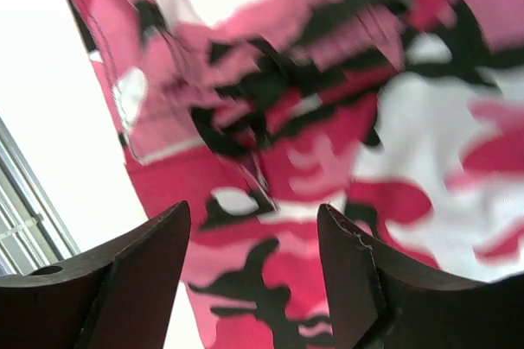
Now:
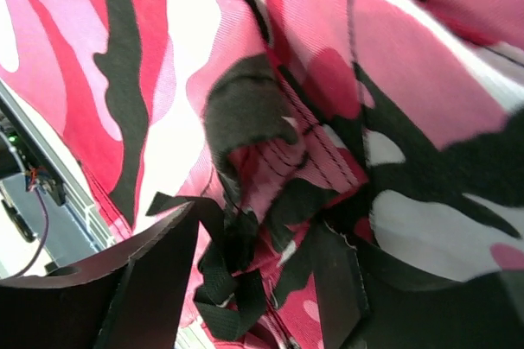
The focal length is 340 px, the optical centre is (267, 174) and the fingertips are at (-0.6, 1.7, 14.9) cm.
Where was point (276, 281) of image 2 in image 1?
[279, 126]
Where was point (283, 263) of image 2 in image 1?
[293, 114]
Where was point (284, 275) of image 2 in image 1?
[287, 123]
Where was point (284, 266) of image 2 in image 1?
[292, 118]
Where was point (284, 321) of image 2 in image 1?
[265, 161]
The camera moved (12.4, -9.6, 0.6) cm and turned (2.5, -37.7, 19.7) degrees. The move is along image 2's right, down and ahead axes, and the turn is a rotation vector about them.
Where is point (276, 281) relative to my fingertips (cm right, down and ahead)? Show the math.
Match in image 1: (279, 126)
Lens distortion: small
Corrected for the turn = (279, 126) rotated by (-2.5, 37.7, -19.7) degrees = (520, 83)
Shift in x = 520 - 276 = 244 px
Pixels from centre = 520 - 267 = 253 px
Depth = (focal length · move right - pixels from centre · move ahead) / shift = (340 · 12.4 - 253 · 0.6) / 244 = (4216 - 151.8) / 244 = 4064.2 / 244 = 16.7 cm
Right of the camera = (x - centre x) · depth / focal length = (276 - 267) · 16.7 / 340 = 0.4 cm
Down from the camera = (y - centre y) · depth / focal length = (281 - 174) · 16.7 / 340 = 5.3 cm
From the fingertips = (right, down, depth) - fingertips = (0.4, 5.3, 16.7) - (-0.6, 1.7, 14.9) = (1.0, 3.6, 1.8) cm
Between the fingers? no
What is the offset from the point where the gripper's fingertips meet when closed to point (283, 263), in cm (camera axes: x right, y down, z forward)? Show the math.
Match in image 1: (293, 114)
Lens distortion: small
Corrected for the turn = (293, 114) rotated by (-2.5, 37.7, -19.7) degrees = (535, 60)
Shift in x = 535 - 283 = 252 px
Pixels from centre = 535 - 267 = 268 px
Depth = (focal length · move right - pixels from centre · move ahead) / shift = (340 · 12.4 - 268 · 0.6) / 252 = (4216 - 160.8) / 252 = 4055.2 / 252 = 16.1 cm
Right of the camera = (x - centre x) · depth / focal length = (283 - 267) · 16.1 / 340 = 0.8 cm
Down from the camera = (y - centre y) · depth / focal length = (263 - 174) · 16.1 / 340 = 4.2 cm
From the fingertips = (right, down, depth) - fingertips = (0.8, 4.2, 16.1) - (-0.6, 1.7, 14.9) = (1.4, 2.5, 1.2) cm
Between the fingers? no
